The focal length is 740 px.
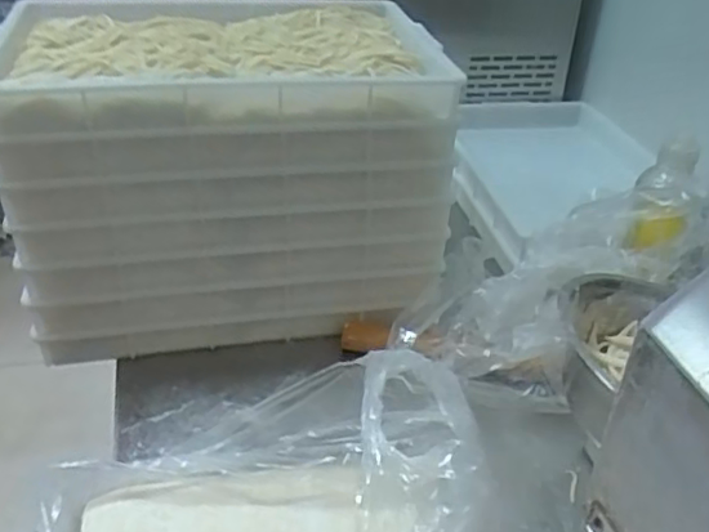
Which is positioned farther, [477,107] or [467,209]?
[477,107]

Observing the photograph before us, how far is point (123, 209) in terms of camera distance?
0.675 metres

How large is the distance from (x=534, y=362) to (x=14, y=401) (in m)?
1.539

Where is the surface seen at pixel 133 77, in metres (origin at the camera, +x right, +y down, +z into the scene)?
(-0.190, -0.162, 0.639)

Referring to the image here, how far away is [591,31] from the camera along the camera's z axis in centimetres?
141.5

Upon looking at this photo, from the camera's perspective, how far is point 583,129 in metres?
1.199

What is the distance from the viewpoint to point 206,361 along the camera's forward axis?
31.38 inches

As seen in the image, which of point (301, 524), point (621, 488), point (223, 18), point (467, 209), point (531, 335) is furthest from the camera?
point (467, 209)

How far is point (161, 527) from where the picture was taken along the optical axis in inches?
23.09

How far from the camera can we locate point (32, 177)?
640mm

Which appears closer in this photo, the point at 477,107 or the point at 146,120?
the point at 146,120

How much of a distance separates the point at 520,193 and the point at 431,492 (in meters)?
0.862

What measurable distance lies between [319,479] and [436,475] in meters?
0.214

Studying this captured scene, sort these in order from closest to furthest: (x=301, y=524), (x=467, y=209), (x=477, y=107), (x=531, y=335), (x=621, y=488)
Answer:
(x=621, y=488), (x=301, y=524), (x=531, y=335), (x=467, y=209), (x=477, y=107)

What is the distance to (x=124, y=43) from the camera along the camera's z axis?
743 mm

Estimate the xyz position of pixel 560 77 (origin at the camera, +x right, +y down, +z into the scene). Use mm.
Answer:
(381, -348, 1345)

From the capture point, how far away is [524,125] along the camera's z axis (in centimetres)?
124.8

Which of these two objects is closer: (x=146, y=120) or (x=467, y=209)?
(x=146, y=120)

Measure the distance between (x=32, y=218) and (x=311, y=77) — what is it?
0.909ft

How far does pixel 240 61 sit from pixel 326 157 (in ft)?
0.461

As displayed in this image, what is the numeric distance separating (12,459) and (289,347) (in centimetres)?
117.3

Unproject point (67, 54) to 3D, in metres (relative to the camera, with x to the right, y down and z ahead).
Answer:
(-0.267, -0.198, 0.697)

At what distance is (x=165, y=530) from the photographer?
586 mm
